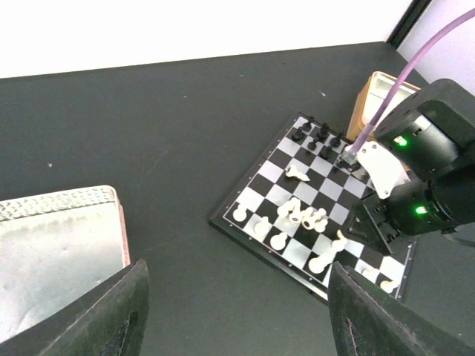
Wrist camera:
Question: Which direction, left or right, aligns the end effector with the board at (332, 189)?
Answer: right

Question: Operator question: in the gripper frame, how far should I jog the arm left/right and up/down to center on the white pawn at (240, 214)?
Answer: 3 millimetres left; 146 millimetres down

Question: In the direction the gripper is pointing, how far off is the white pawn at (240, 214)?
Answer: 270 millimetres

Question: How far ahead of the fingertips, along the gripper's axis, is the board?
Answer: 340 millimetres

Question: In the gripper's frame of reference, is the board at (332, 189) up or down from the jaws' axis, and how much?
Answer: 143 millimetres down

